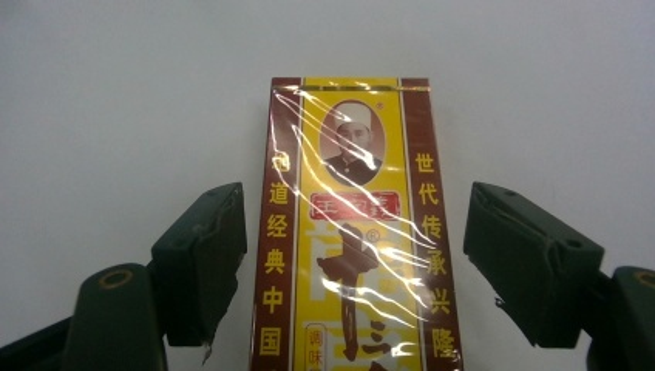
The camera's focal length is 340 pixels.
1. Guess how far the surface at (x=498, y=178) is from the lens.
13.7 centimetres.
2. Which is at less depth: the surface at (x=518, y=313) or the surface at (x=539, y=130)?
The surface at (x=518, y=313).
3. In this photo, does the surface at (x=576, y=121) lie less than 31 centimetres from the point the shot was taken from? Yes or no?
Yes.
